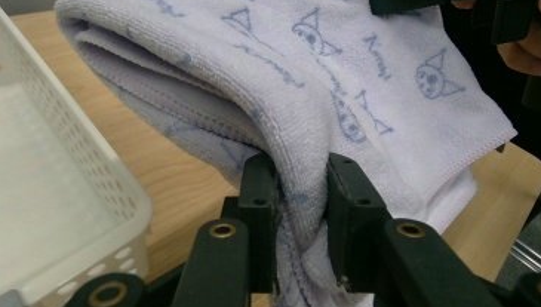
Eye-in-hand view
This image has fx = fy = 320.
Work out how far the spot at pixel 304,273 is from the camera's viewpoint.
9.0 cm.

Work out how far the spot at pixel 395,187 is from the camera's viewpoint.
11.8 cm.

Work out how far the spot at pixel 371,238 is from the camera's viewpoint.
7.6 cm.

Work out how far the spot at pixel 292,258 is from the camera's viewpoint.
9.1 cm.

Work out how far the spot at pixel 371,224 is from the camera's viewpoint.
7.6 cm.

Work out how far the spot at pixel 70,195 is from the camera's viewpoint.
25.3 cm.

